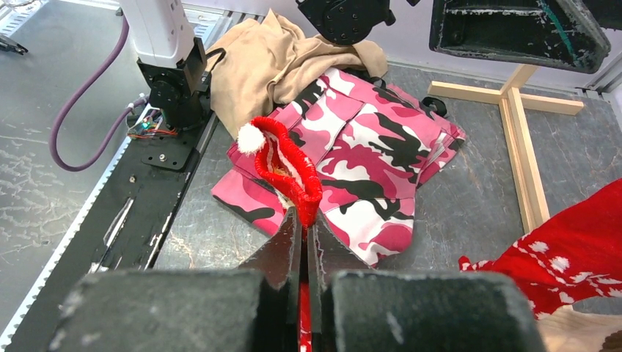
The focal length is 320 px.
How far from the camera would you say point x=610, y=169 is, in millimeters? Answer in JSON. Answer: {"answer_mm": 521}
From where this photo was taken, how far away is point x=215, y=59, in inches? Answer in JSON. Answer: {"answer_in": 23.4}
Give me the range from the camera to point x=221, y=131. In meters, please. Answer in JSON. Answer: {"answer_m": 0.530}
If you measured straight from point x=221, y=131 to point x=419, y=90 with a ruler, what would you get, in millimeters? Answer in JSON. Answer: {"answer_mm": 372}
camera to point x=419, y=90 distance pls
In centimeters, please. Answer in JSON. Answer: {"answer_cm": 59.7}
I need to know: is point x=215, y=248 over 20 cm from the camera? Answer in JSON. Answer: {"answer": true}
